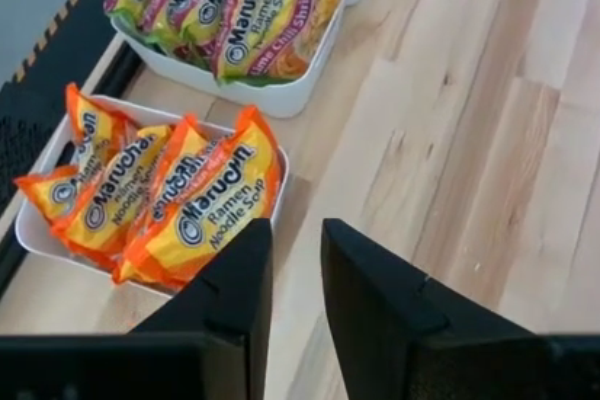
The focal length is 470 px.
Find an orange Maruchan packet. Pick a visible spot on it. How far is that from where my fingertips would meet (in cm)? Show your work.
Where the fingertips would meet: pixel (295, 241), depth ≈ 11.0 cm
Orange Maruchan packet: pixel (228, 197), depth ≈ 33.2 cm
Forward = object depth − fingertip depth = 33.2 − 11.0 = 22.2 cm
Right of the fingertips ≈ -2.6 cm
Down from the fingertips ≈ 0.8 cm
Total distance = √(forward² + right² + down²) = √(22.2² + (-2.6)² + 0.8²) = 22.4 cm
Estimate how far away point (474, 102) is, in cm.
45.2
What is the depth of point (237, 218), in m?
0.335
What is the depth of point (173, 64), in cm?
44.8
